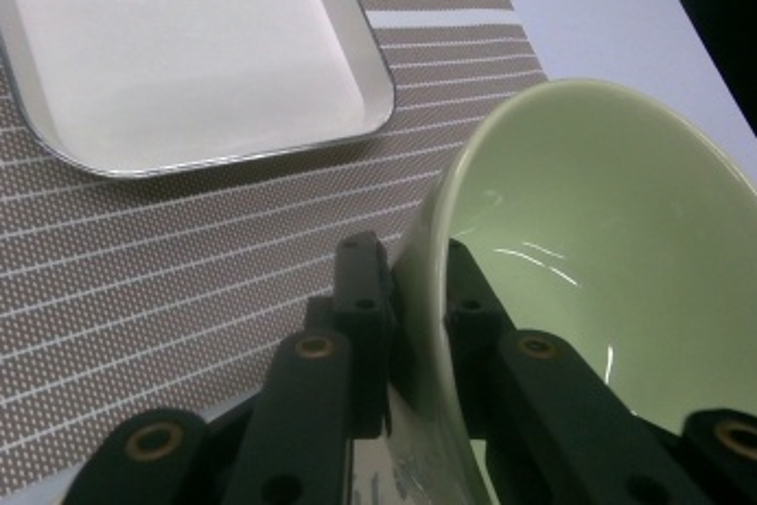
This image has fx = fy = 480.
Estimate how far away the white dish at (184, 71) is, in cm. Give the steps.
True size ≈ 15.4 cm
Edges: (12, 79), (390, 79)
Apparent size = 390 - 12 = 378 px
Depth = focal length · true size / apparent size = 480 · 15.4 / 378 = 19.6 cm
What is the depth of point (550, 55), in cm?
32.6
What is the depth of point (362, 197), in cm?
22.0
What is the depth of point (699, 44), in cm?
43.8
